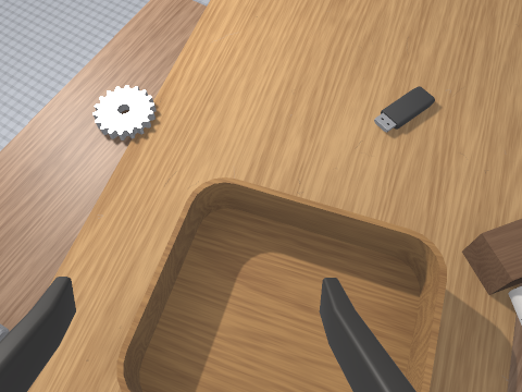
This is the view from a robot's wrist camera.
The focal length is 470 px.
Q: I want the one farther from the camera, the tray at pixel x=266, y=295 or the plug at pixel x=405, y=109.
A: plug
Q: How far into the scene is the cube at pixel x=509, y=255, counting from the camera, in centimetres? Just the number.
A: 28.8
Q: Can you tell me which is farther away, the spot at pixel x=85, y=3 or the spot at pixel x=462, y=124?
A: spot at pixel x=85, y=3
Q: How far is the gear at pixel x=126, y=121 from where the picture was taken, in centimetres? Just the number.
A: 36.2
